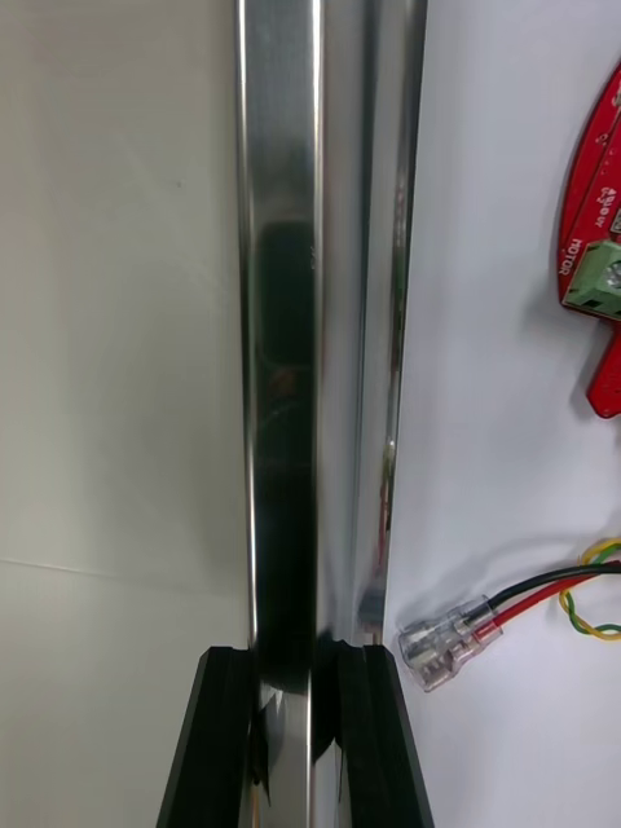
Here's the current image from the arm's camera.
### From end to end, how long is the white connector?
around 23 millimeters

